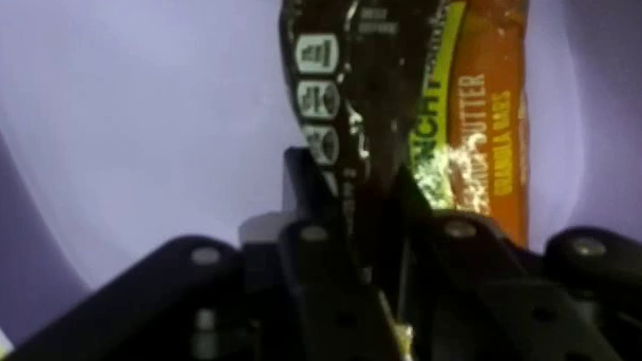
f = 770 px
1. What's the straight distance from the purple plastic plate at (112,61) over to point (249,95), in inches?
1.5 inches
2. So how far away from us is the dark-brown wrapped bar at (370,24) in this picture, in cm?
13.3 centimetres
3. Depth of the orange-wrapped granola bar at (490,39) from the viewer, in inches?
6.8 inches
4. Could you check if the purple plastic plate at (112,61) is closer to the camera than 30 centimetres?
yes
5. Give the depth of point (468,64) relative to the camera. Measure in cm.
17.5 centimetres
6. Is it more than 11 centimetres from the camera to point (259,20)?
yes
